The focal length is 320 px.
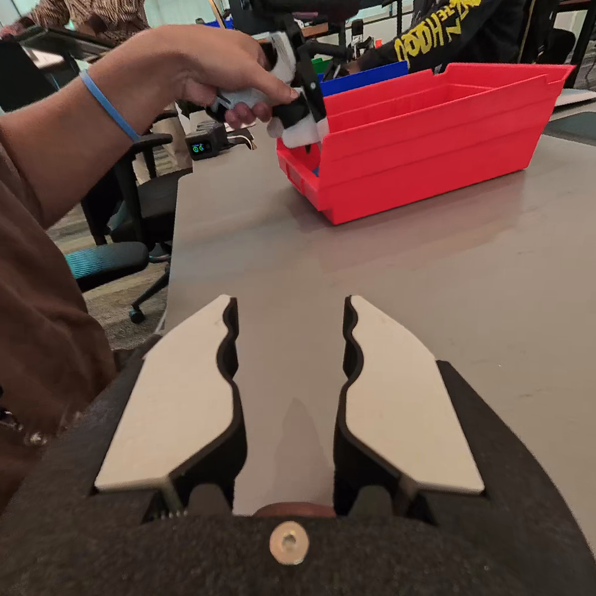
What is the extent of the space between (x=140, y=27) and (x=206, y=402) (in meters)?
2.171

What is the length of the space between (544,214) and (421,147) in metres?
0.145

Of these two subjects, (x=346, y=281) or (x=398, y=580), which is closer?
(x=398, y=580)

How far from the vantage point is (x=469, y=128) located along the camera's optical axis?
14.35 inches

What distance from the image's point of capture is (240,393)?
226 mm

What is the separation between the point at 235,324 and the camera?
121mm

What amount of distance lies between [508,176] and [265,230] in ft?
1.044

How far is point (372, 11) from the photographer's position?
3.846 metres

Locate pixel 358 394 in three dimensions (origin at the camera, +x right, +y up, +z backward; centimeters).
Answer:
(1.5, -2.5, -7.9)

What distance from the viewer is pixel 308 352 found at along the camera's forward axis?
0.808 feet

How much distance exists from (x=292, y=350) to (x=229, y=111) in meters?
0.306

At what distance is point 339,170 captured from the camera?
354 millimetres

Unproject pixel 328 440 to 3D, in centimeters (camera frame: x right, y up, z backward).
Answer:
(1.8, -8.7, -18.7)

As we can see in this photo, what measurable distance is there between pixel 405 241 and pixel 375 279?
0.072 metres

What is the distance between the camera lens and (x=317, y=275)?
1.071ft

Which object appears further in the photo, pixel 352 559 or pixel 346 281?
pixel 346 281

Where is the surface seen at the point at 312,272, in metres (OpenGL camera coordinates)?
(0.015, 0.025, -0.332)

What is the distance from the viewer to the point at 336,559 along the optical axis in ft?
0.146

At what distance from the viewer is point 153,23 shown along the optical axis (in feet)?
13.450

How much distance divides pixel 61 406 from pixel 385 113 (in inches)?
22.47

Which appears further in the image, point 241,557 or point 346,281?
point 346,281
